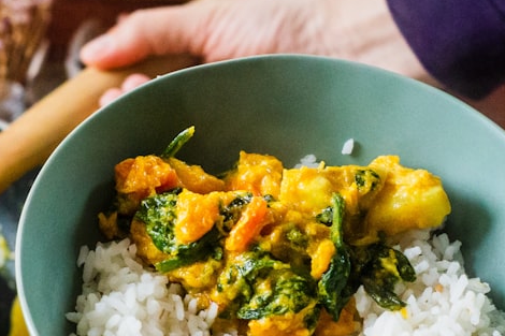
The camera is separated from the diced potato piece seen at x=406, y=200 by 654mm.
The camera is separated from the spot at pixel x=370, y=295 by 658mm.
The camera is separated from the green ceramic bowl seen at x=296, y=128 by 690mm.
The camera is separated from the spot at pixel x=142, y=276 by 658mm.
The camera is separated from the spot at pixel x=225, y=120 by 687mm.
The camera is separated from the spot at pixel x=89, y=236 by 674mm.
